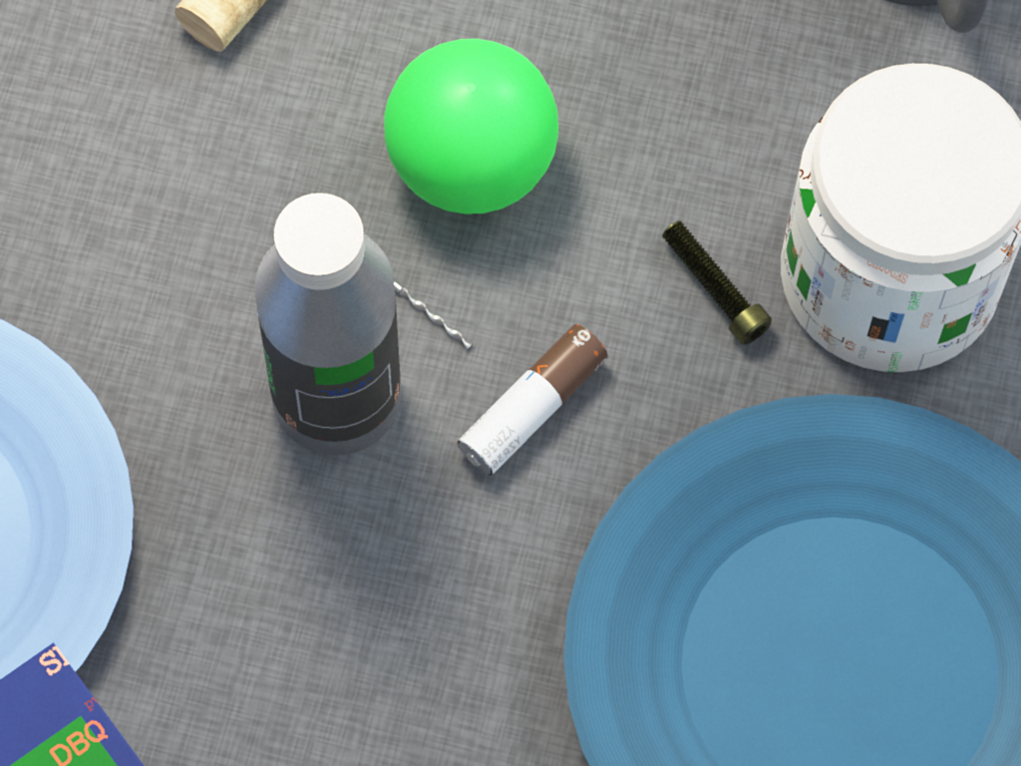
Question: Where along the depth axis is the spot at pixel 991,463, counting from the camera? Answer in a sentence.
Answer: Its depth is about 1.22 m.

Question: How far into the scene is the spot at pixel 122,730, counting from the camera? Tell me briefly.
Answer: Around 1.20 m.

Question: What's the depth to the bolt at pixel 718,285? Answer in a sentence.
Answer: The bolt at pixel 718,285 sits about 1.25 m away.

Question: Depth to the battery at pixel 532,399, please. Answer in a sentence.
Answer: It's 1.23 m away.

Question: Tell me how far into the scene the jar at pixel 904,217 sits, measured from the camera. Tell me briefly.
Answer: Roughly 1.16 m.

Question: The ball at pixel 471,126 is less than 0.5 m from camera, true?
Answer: No.

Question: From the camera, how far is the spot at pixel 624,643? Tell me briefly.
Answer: Somewhere near 1.20 m.

